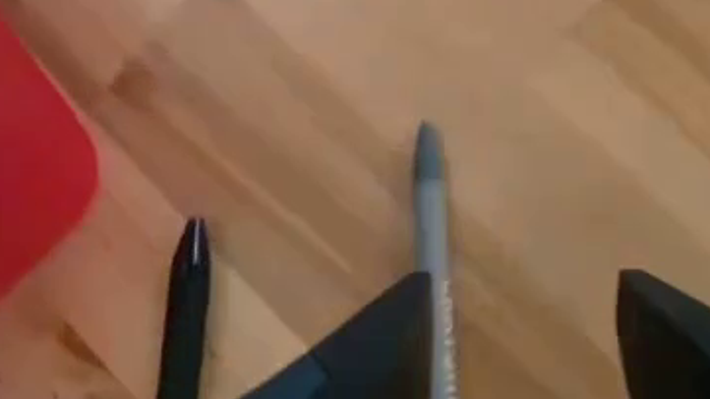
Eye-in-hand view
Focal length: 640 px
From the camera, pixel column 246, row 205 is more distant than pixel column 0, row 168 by 3cm.
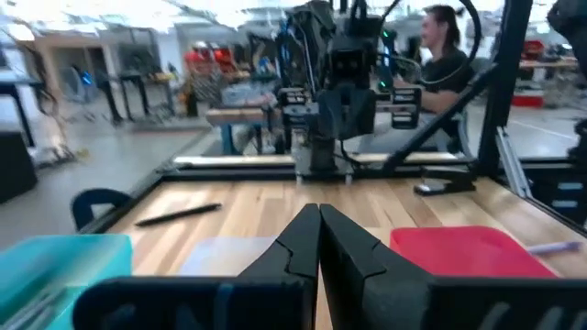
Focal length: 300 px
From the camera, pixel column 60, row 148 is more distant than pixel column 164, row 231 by 326cm.
